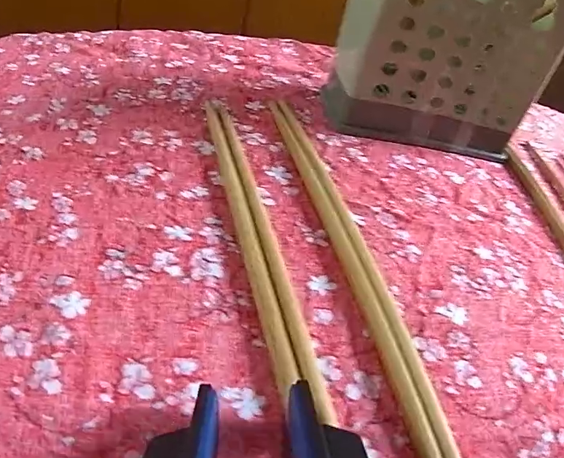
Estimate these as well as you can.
Given pixel (157, 43) and pixel (124, 109), the farther one from the lens is pixel (157, 43).
From the viewpoint of this photo, pixel (84, 6) is 112cm away.
The additional distance from the camera to pixel (380, 102), beyond pixel (103, 435), is 14cm.
Pixel (68, 418) lies at roughly 11cm from the camera.
Seen from the camera, pixel (302, 321) lies at a depth of 15cm.
